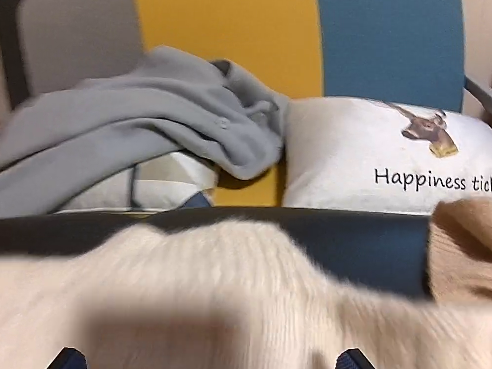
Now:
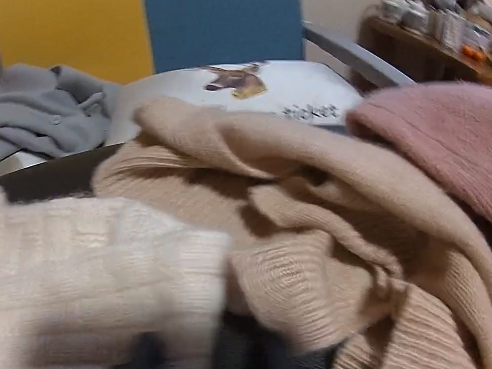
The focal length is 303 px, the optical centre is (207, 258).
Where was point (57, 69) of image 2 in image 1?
[223, 64]
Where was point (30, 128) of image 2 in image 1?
[195, 127]
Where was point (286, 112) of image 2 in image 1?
[474, 181]
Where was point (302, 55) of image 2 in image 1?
[460, 106]
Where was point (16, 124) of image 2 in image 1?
[177, 119]
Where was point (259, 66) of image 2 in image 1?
[442, 118]
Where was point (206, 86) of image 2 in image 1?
[402, 131]
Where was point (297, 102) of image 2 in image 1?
[482, 172]
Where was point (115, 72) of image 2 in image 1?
[281, 81]
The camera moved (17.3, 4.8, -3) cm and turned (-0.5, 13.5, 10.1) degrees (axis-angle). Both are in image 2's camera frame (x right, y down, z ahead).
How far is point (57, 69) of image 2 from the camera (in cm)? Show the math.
Same point in image 1: (223, 64)
Lens distortion: too large to triangulate
Estimated depth ≈ 49.4 cm
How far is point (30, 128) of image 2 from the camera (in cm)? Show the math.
Same point in image 1: (195, 127)
Lens distortion: too large to triangulate
Estimated depth ≈ 45.8 cm
